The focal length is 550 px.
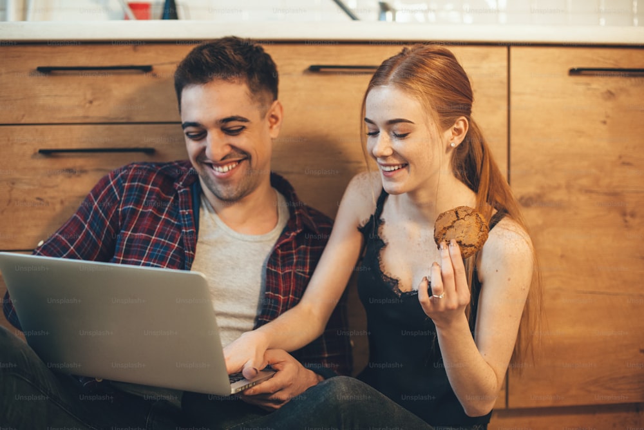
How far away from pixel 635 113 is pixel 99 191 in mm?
1281

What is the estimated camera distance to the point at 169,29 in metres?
1.29

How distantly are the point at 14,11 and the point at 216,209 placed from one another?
975mm

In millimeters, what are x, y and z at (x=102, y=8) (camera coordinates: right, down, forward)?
(-682, -641, 1704)

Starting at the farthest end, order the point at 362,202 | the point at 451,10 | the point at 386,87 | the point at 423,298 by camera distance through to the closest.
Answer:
the point at 451,10 > the point at 362,202 > the point at 386,87 > the point at 423,298

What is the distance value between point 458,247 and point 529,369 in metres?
0.64

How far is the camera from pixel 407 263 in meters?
1.12

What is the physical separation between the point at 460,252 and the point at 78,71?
0.99 meters

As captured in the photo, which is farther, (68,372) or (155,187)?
(155,187)

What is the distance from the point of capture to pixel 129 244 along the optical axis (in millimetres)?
1188

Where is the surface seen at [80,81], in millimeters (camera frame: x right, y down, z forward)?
(-576, -317, 1309)

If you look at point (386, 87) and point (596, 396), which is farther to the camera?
point (596, 396)

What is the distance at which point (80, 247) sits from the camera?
1.19 m

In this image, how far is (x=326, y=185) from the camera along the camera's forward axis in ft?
4.50

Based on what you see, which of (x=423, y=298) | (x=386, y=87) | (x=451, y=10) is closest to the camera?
(x=423, y=298)

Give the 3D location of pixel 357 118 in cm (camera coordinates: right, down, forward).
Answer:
(9, -24, 134)

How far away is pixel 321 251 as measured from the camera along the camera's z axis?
1294 mm

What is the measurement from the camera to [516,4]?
1789 millimetres

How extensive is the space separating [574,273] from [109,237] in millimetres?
1098

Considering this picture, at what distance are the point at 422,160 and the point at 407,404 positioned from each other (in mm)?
479

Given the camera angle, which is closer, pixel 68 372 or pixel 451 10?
pixel 68 372

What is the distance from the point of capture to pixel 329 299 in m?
1.19

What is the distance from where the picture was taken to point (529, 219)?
1336 mm
